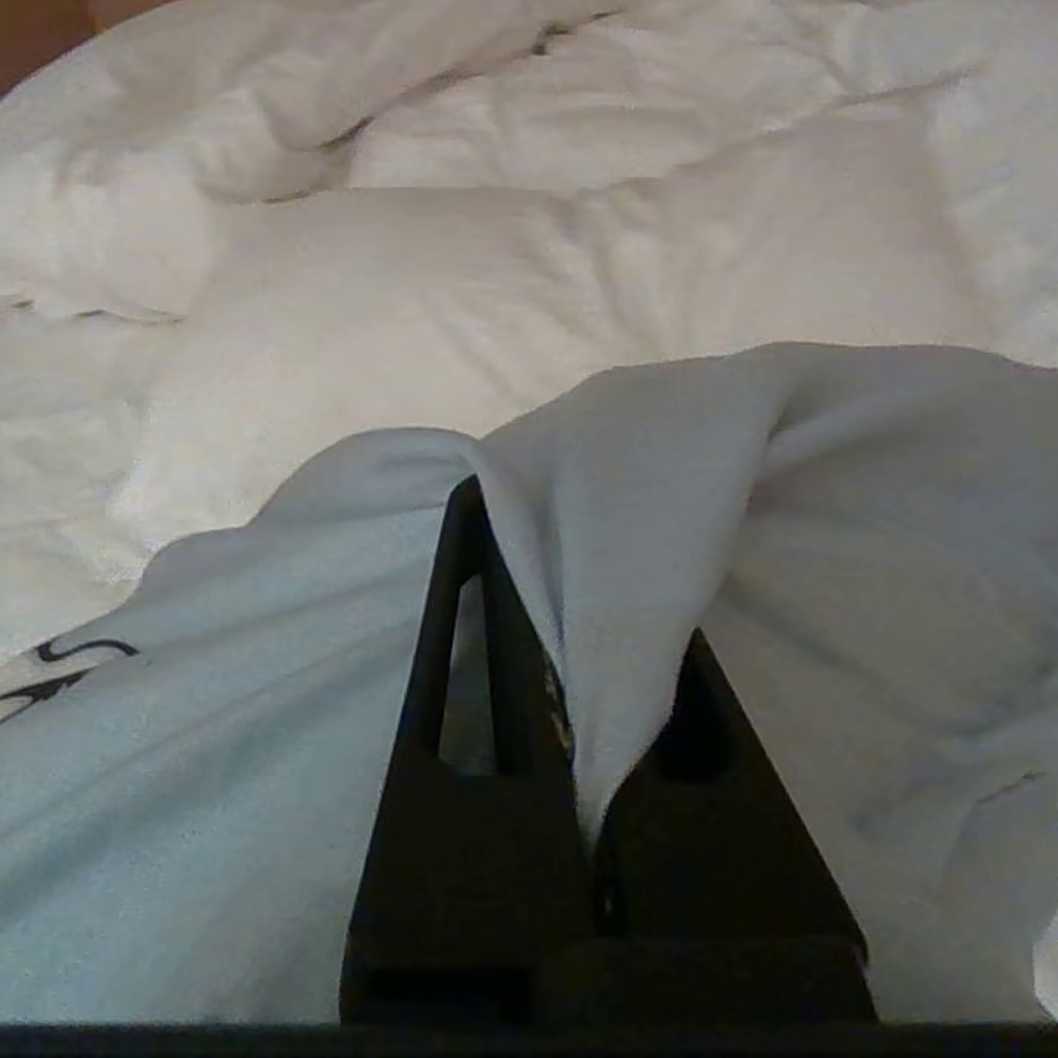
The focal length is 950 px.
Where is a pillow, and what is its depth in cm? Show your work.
Location: (409, 306)
Opposite edges: (153, 388), (934, 197)
Size in the image = √((934 - 153)² + (388 - 197)²) = 804 px
Real size ≈ 67.4 cm
Depth = focal length × real size / size in the image = 950 × 67.4 / 804 = 79.6 cm
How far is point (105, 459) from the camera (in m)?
0.95
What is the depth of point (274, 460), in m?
0.81
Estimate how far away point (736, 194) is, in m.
0.75
